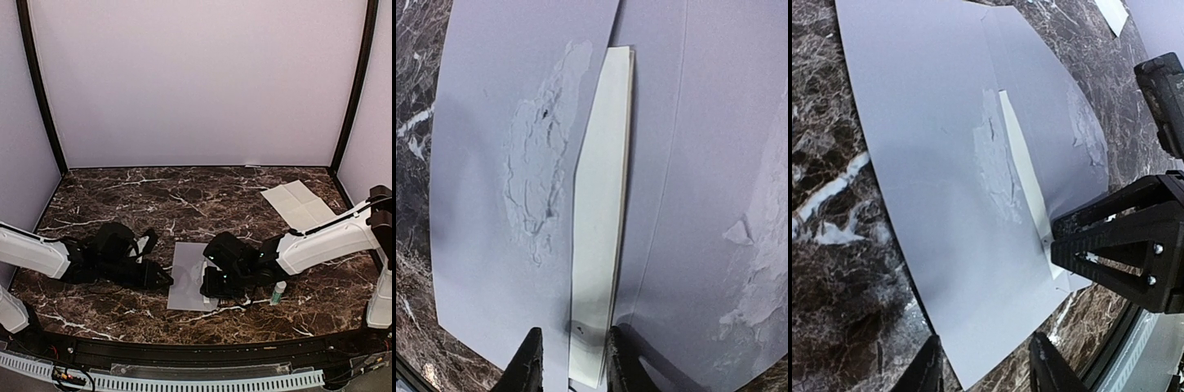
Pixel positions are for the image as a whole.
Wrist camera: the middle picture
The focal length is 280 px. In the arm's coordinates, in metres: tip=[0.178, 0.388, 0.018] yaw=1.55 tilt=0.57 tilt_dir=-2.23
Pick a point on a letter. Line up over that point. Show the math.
Letter: at (598, 221)
Where the gripper would land: (583, 329)
Gap right in the image ~ 0.006 m
Gap up in the image ~ 0.043 m
Image right, in the arm's axes = (cos(yaw), sin(yaw)) = (cos(1.55), sin(1.55)) = (0.021, 1.000)
Image up, in the arm's axes = (-sin(yaw), cos(yaw)) = (-1.000, 0.021)
Move = gap right * image right + gap up * image up = 0.006 * (0.021, 1.000) + 0.043 * (-1.000, 0.021) = (-0.043, 0.007) m
Target = tip + move = (0.178, 0.388) + (-0.043, 0.007) = (0.135, 0.395) m
Distance to move = sqrt((-0.043)**2 + 0.007**2) = 0.044 m
Already lined up (within 0.02 m)? 0.044 >= 0.02, so no
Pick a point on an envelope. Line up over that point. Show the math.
Envelope: at (482, 122)
Where the gripper would land: (583, 329)
Gap right in the image ~ -0.046 m
Gap up in the image ~ 0.080 m
Image right, in the arm's axes = (cos(yaw), sin(yaw)) = (cos(1.55), sin(1.55)) = (0.021, 1.000)
Image up, in the arm's axes = (-sin(yaw), cos(yaw)) = (-1.000, 0.021)
Move = gap right * image right + gap up * image up = -0.046 * (0.021, 1.000) + 0.080 * (-1.000, 0.021) = (-0.081, -0.044) m
Target = tip + move = (0.178, 0.388) + (-0.081, -0.044) = (0.097, 0.344) m
Distance to move = sqrt((-0.081)**2 + (-0.044)**2) = 0.092 m
Already lined up (within 0.02 m)? 0.092 >= 0.02, so no
